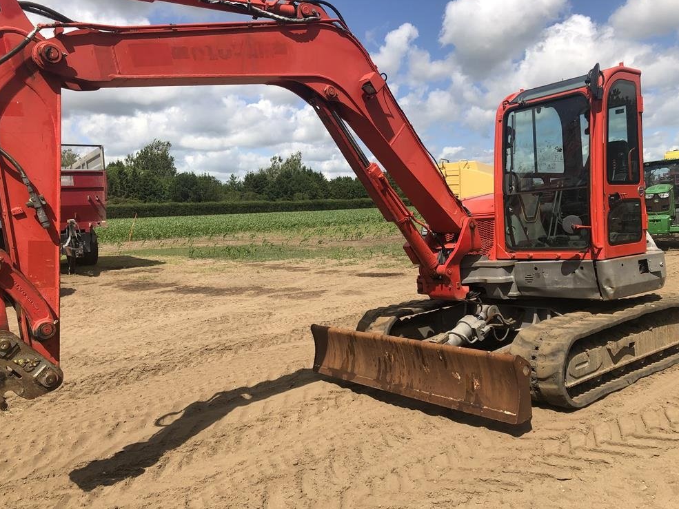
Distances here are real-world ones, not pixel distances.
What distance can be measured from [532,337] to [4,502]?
4.15 metres

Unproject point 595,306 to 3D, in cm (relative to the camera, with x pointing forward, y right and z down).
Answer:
(566, 255, 52)

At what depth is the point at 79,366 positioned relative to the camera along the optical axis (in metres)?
6.75

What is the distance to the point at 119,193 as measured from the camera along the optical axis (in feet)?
216

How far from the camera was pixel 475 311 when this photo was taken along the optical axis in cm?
595

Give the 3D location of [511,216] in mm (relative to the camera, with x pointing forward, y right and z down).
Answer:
(5734, 1736, -383)

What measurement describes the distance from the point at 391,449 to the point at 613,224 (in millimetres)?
2996

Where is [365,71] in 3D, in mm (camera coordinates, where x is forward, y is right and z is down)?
(4999, 225, -1617)

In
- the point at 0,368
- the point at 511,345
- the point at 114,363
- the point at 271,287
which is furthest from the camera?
the point at 271,287

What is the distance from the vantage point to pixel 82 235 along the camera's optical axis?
604 inches

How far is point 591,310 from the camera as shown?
5542 mm

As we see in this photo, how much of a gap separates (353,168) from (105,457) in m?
3.21

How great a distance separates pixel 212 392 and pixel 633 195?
461cm

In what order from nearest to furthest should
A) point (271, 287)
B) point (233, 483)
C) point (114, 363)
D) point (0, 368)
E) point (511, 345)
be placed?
point (0, 368) → point (233, 483) → point (511, 345) → point (114, 363) → point (271, 287)

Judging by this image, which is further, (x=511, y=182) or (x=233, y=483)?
(x=511, y=182)

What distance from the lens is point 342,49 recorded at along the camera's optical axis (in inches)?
190

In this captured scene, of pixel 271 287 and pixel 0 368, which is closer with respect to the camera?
pixel 0 368

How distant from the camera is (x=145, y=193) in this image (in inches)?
2676

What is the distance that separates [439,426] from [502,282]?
1.67m

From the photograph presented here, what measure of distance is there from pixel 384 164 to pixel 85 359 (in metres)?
4.55

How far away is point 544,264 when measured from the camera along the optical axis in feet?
17.9

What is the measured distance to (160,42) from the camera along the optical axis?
4025 millimetres

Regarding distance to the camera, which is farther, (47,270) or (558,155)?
(558,155)
